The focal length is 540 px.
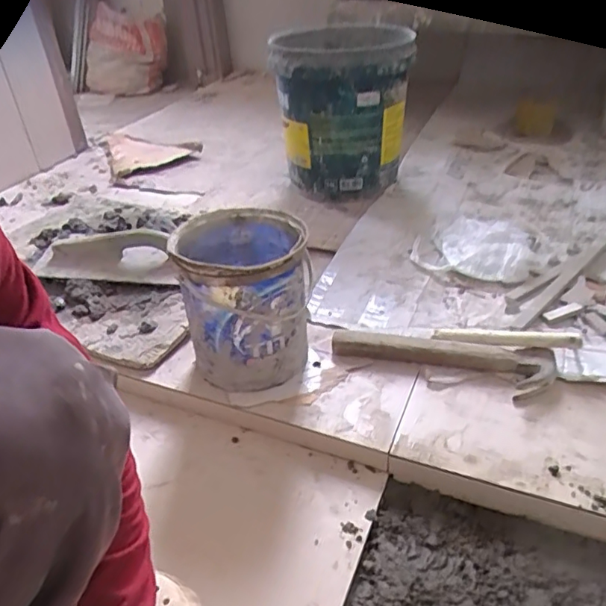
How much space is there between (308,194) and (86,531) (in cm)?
100.4

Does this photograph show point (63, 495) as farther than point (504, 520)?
No

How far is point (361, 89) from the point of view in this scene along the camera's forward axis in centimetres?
101.3

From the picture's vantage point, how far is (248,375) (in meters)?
0.718

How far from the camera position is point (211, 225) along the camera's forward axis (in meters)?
0.775

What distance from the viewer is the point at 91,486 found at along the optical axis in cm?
25.3

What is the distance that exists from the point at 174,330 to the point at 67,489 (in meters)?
0.606

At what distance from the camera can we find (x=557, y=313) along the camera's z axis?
82.0 centimetres

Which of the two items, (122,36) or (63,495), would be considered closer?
(63,495)

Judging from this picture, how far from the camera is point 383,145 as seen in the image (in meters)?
1.098

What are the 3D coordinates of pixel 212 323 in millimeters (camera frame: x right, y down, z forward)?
(-114, 26, 673)

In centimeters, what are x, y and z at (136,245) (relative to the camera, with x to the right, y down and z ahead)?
(-29.8, -10.2, 96.4)

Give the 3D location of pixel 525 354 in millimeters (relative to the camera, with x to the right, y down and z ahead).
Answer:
(297, 68, 719)

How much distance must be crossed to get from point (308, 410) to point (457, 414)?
0.623ft

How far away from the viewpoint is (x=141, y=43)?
2.153 meters

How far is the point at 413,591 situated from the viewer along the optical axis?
0.550m

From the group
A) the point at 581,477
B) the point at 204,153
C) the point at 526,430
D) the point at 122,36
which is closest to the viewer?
the point at 581,477

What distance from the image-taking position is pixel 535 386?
2.241 feet

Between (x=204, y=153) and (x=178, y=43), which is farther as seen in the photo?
(x=178, y=43)

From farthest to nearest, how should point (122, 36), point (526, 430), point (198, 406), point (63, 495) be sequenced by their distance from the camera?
point (122, 36) > point (198, 406) > point (526, 430) > point (63, 495)

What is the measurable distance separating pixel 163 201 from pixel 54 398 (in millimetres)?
1087

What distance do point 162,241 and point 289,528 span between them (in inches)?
21.63

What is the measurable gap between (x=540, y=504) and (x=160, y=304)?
0.618 meters
